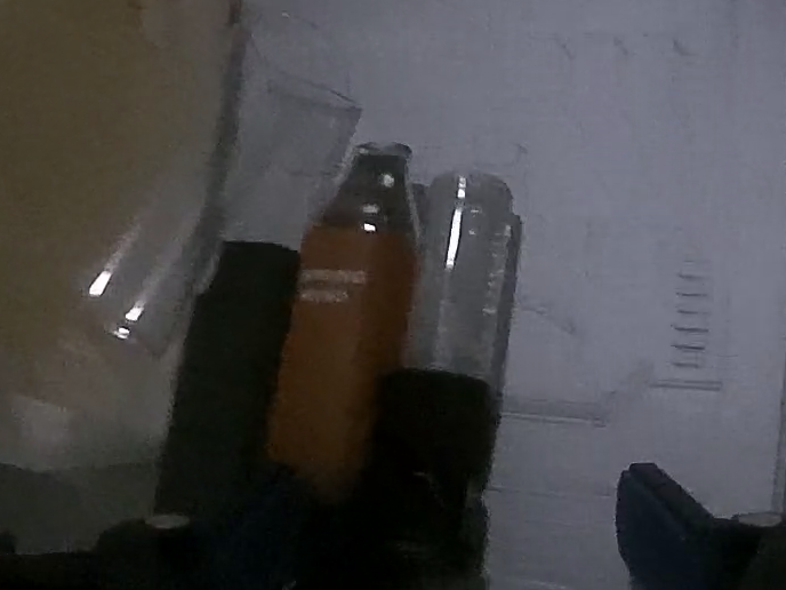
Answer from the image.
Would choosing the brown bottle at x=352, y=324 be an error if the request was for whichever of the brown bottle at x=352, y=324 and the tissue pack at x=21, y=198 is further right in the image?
No
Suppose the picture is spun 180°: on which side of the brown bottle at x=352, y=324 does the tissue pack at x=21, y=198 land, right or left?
Right
